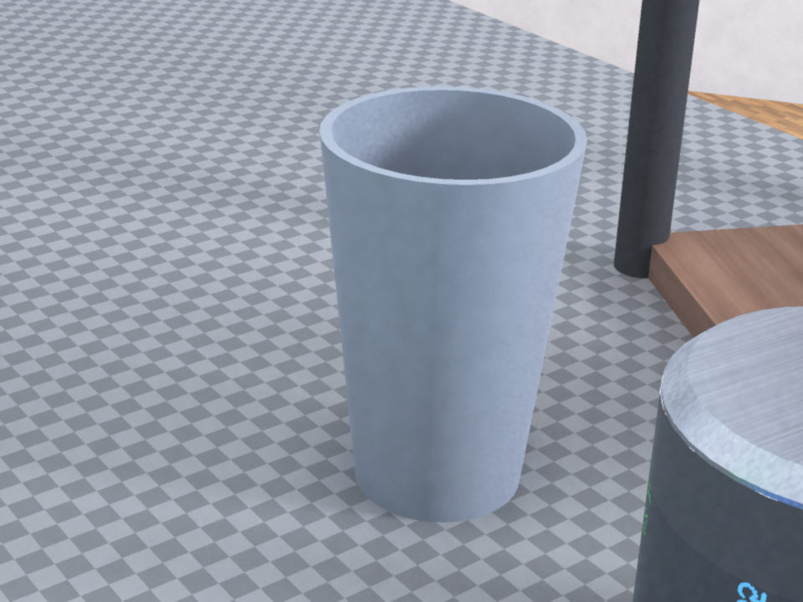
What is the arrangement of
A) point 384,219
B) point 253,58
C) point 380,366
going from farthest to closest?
point 253,58 > point 380,366 > point 384,219

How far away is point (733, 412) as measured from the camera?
0.235m

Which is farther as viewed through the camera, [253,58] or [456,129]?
[253,58]

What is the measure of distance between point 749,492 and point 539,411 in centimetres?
23.6

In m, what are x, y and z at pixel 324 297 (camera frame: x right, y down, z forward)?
(-0.028, -0.001, 0.527)

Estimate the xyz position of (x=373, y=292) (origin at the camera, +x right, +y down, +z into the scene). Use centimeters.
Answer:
(-0.7, -0.2, 37.3)

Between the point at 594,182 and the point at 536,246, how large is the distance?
0.270 meters

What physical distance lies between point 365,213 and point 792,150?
0.366m

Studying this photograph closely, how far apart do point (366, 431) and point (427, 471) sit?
2.1cm

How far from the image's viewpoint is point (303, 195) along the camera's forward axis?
608mm

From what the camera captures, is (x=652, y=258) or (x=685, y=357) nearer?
(x=685, y=357)

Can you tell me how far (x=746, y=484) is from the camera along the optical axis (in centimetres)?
22.5

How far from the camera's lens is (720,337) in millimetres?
257

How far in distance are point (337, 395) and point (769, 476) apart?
25.6cm

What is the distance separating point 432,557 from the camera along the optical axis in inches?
15.50

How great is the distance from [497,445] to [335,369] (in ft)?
0.321

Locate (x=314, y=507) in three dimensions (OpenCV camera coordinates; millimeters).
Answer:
(-25, 60, 412)

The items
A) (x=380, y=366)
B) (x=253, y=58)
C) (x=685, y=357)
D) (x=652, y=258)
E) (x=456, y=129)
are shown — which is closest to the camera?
(x=685, y=357)

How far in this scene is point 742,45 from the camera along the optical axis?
3029 millimetres

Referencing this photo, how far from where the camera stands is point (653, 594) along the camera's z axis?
0.836 feet

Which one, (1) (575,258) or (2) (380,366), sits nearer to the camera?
(2) (380,366)

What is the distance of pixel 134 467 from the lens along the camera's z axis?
0.428m

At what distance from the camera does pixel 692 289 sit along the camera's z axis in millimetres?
510
